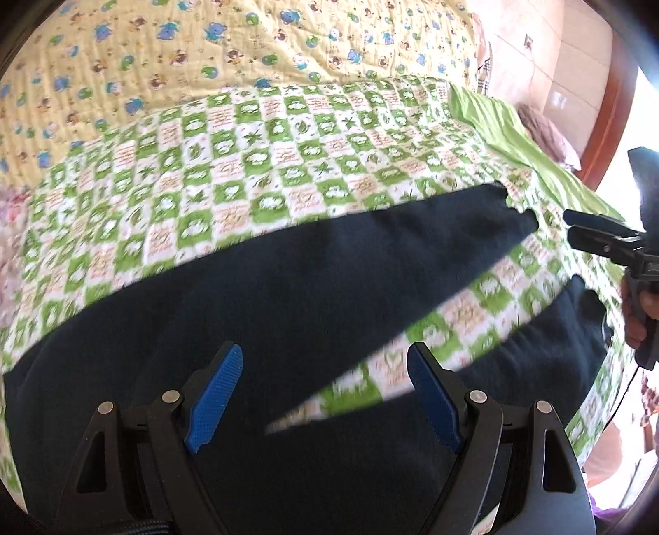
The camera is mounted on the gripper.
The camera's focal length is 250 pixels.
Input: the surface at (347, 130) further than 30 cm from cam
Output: yes
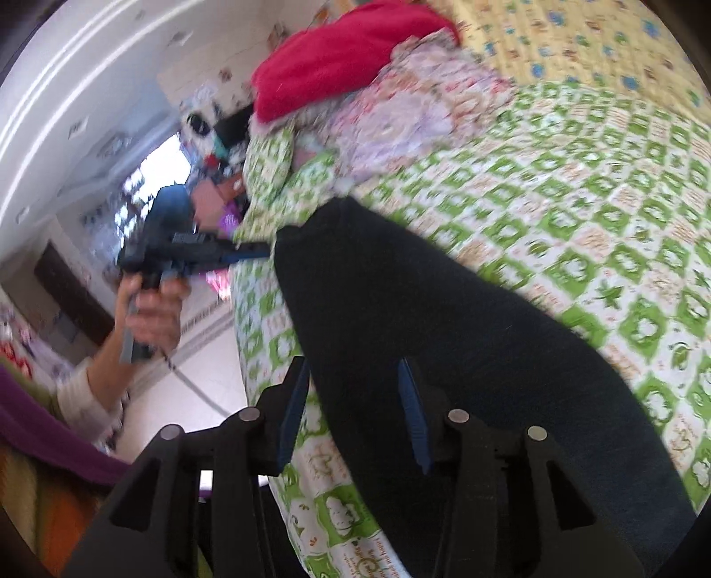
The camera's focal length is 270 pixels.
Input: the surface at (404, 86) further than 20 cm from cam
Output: yes
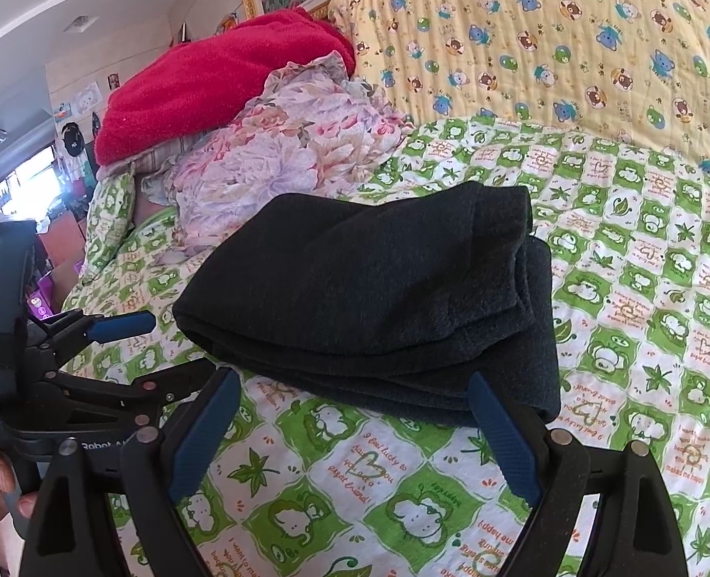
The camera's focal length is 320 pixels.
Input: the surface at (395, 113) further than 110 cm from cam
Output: no
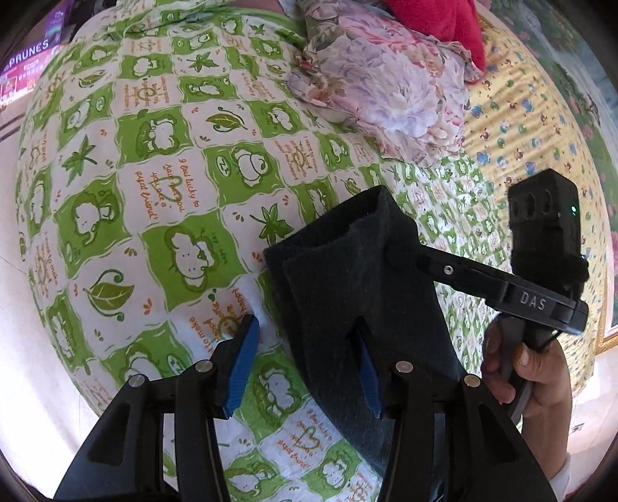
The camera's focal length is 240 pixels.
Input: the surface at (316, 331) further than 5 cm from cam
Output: yes
